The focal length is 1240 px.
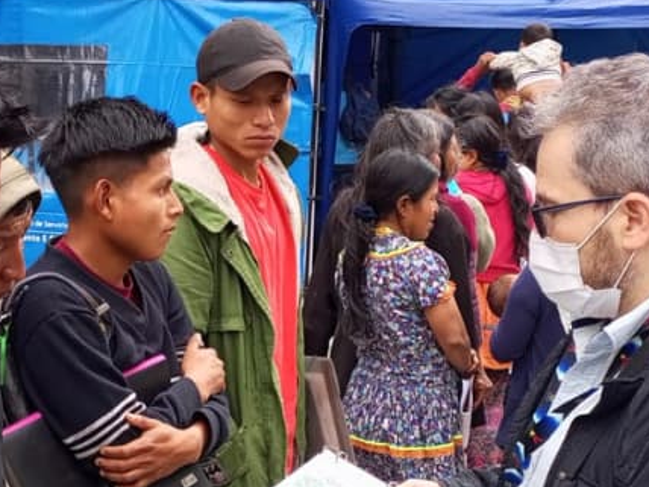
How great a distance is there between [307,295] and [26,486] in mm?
1979

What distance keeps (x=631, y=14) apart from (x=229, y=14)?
306 centimetres

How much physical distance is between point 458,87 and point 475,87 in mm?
1595

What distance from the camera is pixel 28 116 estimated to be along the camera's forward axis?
6.09 ft

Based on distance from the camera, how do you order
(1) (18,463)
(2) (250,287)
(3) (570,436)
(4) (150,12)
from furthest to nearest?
(4) (150,12)
(2) (250,287)
(1) (18,463)
(3) (570,436)

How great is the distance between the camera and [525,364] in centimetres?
392

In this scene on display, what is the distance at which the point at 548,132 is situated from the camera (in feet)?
6.98

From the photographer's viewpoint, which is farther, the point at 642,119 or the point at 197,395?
the point at 197,395

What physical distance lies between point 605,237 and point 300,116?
7389mm

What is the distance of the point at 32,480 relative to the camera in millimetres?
2354

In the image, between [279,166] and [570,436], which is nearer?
[570,436]

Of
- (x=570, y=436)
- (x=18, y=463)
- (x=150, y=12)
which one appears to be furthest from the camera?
(x=150, y=12)

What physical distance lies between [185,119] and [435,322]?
18.7 feet

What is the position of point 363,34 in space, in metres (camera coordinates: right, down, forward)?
(0.40, -2.24, 13.59)

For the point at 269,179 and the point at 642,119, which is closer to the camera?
the point at 642,119

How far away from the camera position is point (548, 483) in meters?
1.87

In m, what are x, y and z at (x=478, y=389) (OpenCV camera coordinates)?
(0.57, 0.55, 4.70)

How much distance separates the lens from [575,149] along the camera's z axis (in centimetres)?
203

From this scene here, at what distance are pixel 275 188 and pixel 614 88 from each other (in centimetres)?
148

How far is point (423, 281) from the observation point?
3.79 m

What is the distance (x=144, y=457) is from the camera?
2427 millimetres

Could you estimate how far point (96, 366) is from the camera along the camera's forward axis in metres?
2.40

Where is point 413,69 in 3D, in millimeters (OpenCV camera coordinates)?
(1006, -2013, 14675)
